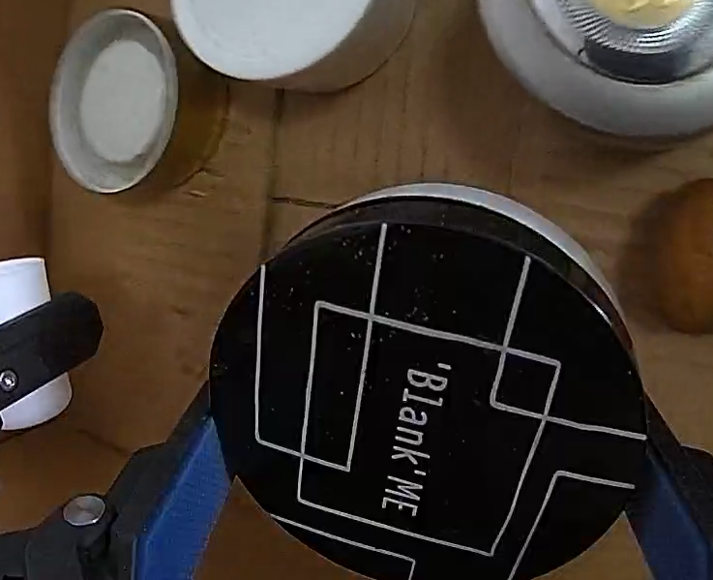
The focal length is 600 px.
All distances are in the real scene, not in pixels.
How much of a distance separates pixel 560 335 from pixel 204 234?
15.5 cm

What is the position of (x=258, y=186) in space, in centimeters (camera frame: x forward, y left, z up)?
(19.3, 3.3, 3.4)

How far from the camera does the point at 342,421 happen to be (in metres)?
0.090

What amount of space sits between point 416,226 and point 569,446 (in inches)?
1.52

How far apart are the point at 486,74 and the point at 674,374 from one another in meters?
0.101

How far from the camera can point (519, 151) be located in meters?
0.157

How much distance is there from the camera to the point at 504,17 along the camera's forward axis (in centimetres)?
10.2

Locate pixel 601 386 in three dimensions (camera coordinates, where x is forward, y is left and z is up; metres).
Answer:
(0.076, -0.033, -0.014)

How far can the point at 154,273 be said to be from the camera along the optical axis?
218 millimetres

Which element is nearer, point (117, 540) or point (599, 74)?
point (117, 540)

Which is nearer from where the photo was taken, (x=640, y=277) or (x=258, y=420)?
(x=258, y=420)

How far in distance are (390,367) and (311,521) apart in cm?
3.7

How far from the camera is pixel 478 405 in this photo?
0.268 feet

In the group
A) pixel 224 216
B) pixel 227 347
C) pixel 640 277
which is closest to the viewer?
pixel 227 347

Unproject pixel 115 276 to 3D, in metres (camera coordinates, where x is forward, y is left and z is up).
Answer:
(0.228, 0.098, 0.004)

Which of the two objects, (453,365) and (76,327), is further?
(76,327)

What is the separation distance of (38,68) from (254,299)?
201 mm

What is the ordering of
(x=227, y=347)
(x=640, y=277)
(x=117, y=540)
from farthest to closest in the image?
(x=640, y=277) → (x=227, y=347) → (x=117, y=540)

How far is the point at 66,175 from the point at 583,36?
21.5cm

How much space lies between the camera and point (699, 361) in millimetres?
146

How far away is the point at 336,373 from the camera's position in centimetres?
8.8

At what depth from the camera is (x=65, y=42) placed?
0.225 meters

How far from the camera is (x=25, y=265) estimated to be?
159 mm
